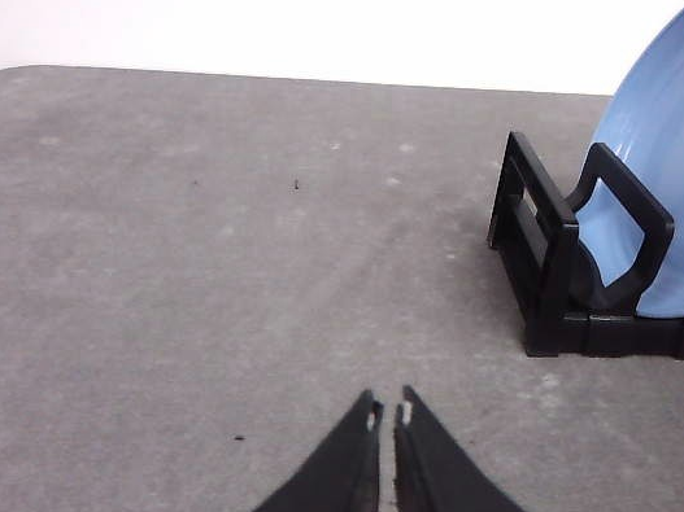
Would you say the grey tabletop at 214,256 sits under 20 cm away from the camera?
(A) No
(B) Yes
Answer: (A) No
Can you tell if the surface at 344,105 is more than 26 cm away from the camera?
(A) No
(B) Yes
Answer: (B) Yes
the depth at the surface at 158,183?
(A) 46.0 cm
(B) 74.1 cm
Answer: (A) 46.0 cm
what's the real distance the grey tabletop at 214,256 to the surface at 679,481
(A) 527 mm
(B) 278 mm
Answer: (B) 278 mm
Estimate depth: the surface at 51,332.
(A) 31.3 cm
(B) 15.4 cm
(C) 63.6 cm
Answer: (A) 31.3 cm
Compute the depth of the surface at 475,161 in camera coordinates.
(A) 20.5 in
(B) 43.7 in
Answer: (A) 20.5 in
